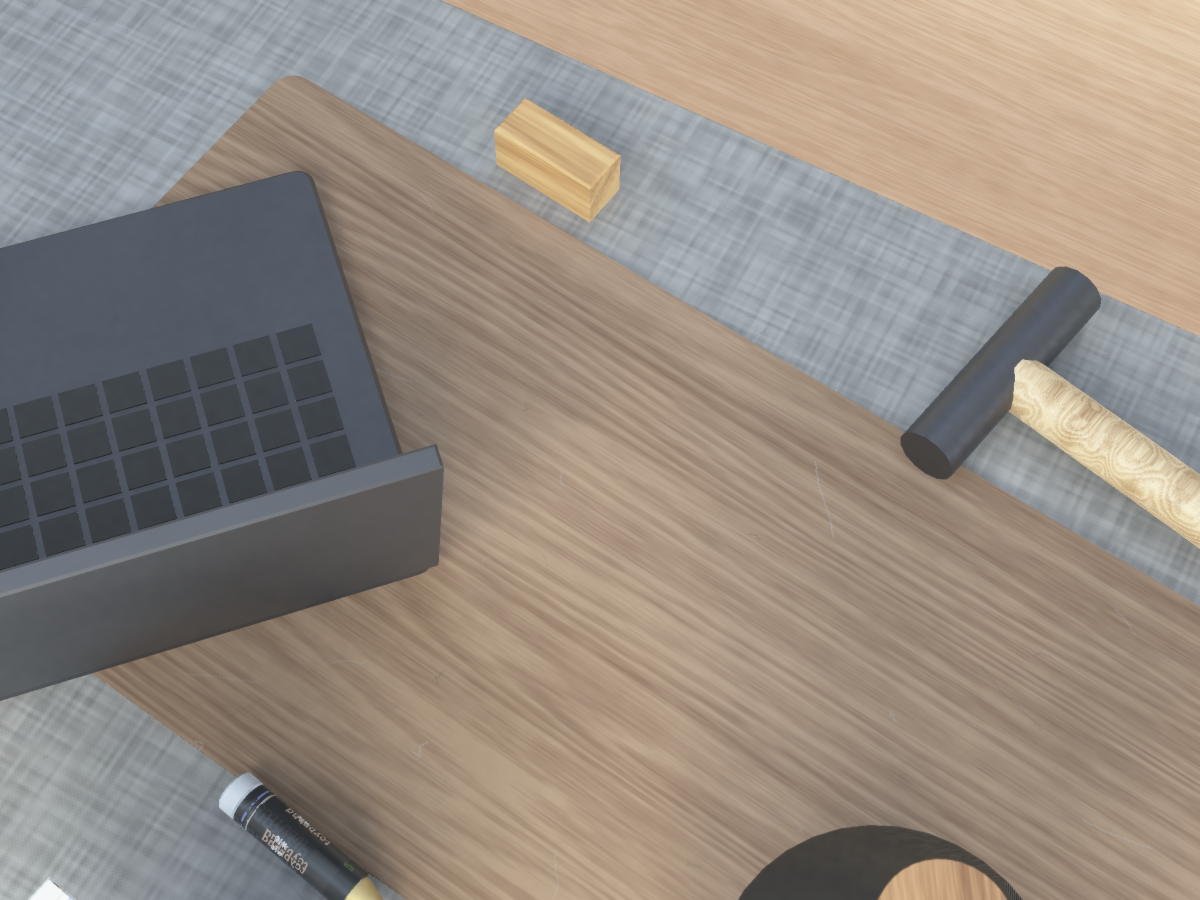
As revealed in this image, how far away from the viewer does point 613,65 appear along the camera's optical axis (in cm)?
141.4

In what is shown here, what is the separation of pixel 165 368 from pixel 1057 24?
2.102 ft

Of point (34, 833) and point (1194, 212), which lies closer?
point (34, 833)

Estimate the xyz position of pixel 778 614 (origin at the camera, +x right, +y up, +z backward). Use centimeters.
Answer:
(7.3, -6.7, -74.9)

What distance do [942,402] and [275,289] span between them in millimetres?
293

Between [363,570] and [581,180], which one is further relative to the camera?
[581,180]

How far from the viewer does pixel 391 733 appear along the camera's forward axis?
0.72 meters

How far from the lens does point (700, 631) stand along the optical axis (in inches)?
29.32

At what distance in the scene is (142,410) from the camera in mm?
773

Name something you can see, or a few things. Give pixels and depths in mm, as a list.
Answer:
- block (557,159): 818 mm

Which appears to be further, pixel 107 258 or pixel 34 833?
pixel 107 258

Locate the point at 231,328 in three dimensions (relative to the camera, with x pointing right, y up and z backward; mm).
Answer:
(-160, 53, -793)

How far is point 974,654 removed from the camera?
2.434ft

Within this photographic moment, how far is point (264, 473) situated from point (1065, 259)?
760mm

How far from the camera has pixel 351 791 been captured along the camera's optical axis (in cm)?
71.2

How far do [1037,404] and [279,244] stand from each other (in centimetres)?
33.7

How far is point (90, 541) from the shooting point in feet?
2.45

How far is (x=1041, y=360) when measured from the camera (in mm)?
781
